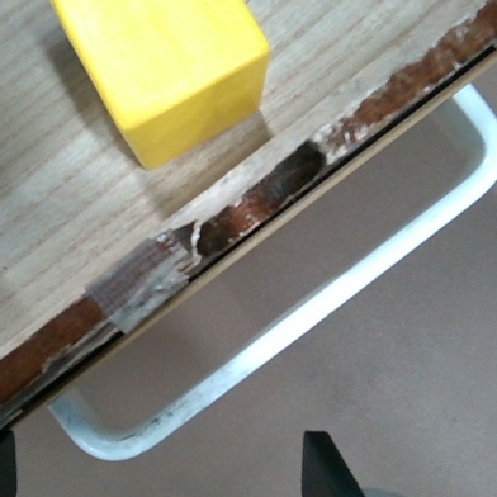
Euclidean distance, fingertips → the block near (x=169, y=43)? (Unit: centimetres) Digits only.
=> 13
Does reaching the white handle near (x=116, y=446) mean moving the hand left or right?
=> left
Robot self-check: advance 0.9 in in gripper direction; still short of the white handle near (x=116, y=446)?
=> Yes
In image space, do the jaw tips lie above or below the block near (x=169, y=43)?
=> Below
